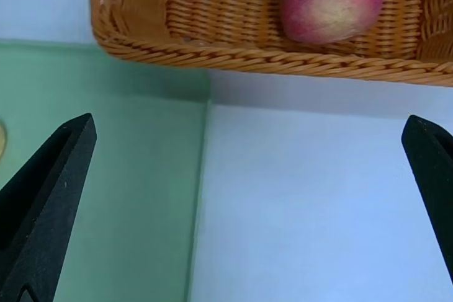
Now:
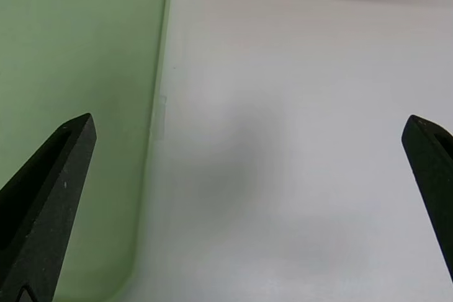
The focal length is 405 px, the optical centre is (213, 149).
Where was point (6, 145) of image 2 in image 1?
[86, 238]
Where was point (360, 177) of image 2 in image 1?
[358, 273]
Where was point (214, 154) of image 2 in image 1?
[243, 250]
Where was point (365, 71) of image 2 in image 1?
[368, 182]
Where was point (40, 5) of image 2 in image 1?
[106, 120]
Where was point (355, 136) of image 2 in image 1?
[356, 239]
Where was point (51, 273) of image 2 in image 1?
on the gripper
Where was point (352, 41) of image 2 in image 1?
[358, 155]
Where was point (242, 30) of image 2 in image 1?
[268, 144]
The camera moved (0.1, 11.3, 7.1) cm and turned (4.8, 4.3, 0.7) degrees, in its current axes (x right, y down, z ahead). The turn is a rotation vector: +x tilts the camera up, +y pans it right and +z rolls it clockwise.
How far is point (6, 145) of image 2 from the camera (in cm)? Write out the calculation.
In image 1: (86, 238)
Lens distortion: small
With the camera's turn undone = (86, 238) rotated by (-4.8, -4.3, -0.7) degrees = (50, 279)
Parallax in y = 279 − 145 = 134 px
Pixels from centre = 279 − 149 = 130 px
Depth = (focal length × move down − pixels from centre × move ahead) ÷ parallax = (405 × 11.3 − 130 × 7.1) ÷ 134 = (4576.5 − 923) ÷ 134 = 3653.5 ÷ 134 = 27.3 cm
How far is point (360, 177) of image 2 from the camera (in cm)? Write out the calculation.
In image 1: (358, 273)
Lens distortion: small
With the camera's turn undone = (358, 273) rotated by (-4.8, -4.3, -0.7) degrees = (330, 306)
Parallax in y = 306 − 177 = 129 px
Pixels from centre = 306 − 149 = 157 px
Depth = (focal length × move down − pixels from centre × move ahead) ÷ parallax = (405 × 11.3 − 157 × 7.1) ÷ 129 = (4576.5 − 1114.7) ÷ 129 = 3461.8 ÷ 129 = 26.8 cm
